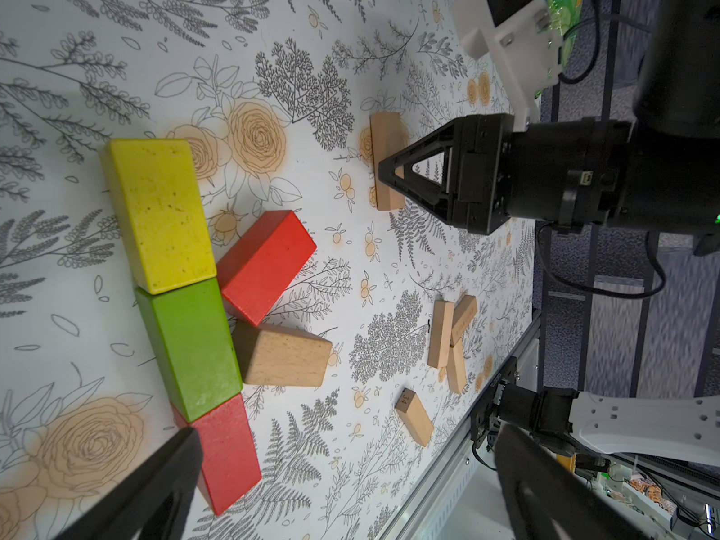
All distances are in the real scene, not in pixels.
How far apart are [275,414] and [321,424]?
0.168 feet

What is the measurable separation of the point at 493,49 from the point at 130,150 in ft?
0.675

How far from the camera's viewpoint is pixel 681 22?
121 mm

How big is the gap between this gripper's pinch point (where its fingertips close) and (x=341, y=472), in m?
0.216

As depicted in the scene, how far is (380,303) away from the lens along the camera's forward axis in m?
0.292

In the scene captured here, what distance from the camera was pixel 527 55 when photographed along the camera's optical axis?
7.54 inches

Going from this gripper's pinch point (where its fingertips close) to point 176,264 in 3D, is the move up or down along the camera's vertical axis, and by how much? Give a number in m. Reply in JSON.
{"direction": "up", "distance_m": 0.052}

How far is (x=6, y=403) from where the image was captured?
114 mm

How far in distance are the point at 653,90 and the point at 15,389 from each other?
0.295 metres

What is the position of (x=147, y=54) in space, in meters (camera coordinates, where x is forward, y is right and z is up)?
(0.136, -0.100, 0.095)

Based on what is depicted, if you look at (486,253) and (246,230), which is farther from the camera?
(486,253)

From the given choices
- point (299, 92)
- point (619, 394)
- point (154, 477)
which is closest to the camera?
point (154, 477)

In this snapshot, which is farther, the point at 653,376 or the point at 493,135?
the point at 653,376

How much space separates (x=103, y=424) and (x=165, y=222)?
98 mm

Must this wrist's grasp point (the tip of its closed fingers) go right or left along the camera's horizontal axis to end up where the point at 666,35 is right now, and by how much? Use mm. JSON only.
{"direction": "right", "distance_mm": 128}

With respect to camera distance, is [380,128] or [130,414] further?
[380,128]

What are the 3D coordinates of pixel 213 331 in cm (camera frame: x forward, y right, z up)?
(14.5, -7.2, -2.8)

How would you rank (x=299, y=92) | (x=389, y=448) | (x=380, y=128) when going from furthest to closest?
1. (x=389, y=448)
2. (x=380, y=128)
3. (x=299, y=92)

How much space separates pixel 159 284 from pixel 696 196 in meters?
0.250

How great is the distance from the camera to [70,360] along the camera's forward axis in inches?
5.00

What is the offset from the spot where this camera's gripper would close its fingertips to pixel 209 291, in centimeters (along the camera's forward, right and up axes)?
(4.6, -6.7, 4.0)

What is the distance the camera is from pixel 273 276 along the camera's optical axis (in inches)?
6.61

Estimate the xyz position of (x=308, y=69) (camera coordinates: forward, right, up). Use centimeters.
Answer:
(20.4, -3.5, 12.8)

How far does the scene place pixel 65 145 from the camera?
119 millimetres

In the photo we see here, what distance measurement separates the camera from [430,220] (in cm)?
34.4

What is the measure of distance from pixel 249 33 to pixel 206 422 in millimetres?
201

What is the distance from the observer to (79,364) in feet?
0.424
